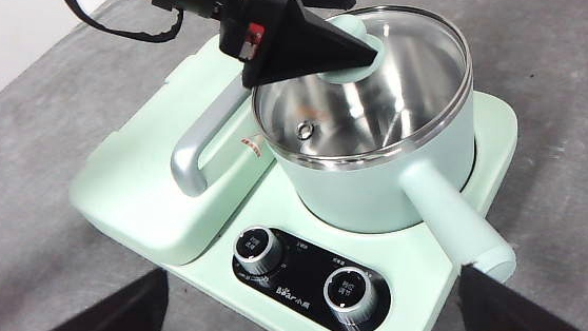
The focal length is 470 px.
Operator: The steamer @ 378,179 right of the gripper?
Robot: yes
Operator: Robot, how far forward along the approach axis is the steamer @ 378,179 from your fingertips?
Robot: Something like 17.6 cm.
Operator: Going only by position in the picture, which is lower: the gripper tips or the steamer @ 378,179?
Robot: In the picture, the gripper tips appear lower than the steamer @ 378,179.
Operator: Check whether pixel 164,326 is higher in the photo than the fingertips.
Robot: No.
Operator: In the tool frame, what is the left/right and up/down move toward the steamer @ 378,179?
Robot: It's 4.2 cm to the right and 4.5 cm down in the gripper's frame.
